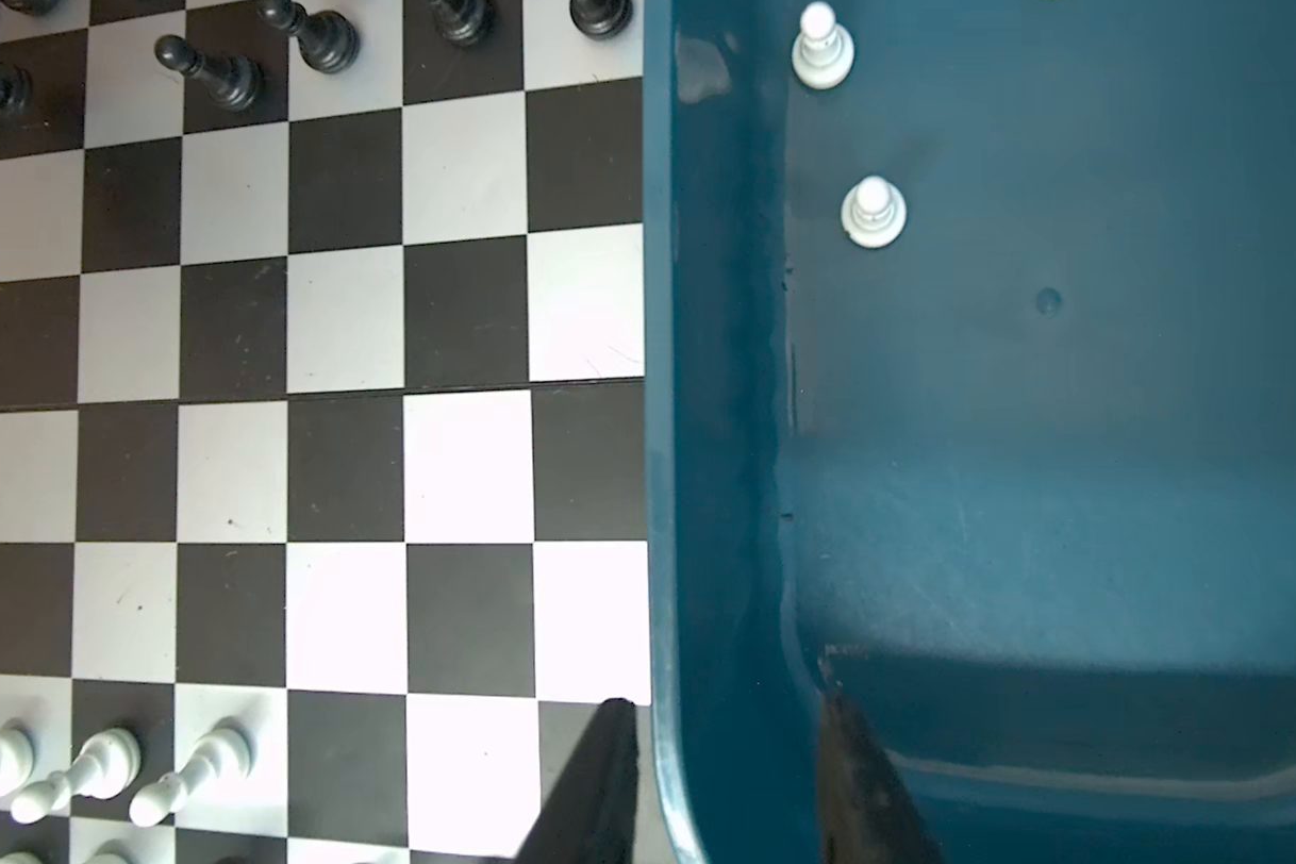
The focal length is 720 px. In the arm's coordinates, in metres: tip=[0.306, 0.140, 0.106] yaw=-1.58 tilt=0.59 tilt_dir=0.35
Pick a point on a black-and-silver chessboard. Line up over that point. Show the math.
Black-and-silver chessboard: pixel (213, 378)
Going straight down, the gripper lands at: (797, 569)
Offset right in the image ≈ -0.160 m
Offset up in the image ≈ 0.046 m
Image right, in the arm's axes = (cos(yaw), sin(yaw)) = (cos(-1.58), sin(-1.58)) = (-0.009, -1.000)
Image up, in the arm's axes = (-sin(yaw), cos(yaw)) = (1.000, -0.009)
Move = offset right · image right + offset up · image up = -0.160 · (-0.009, -1.000) + 0.046 · (1.000, -0.009) = (0.047, 0.160) m
New position = tip + move = (0.306, 0.140) + (0.047, 0.160) = (0.353, 0.300) m
Distance to move = √(0.047² + 0.160²) = 0.167 m
Lined up before the move (within 0.02 m)? 0.167 ≥ 0.02, so no
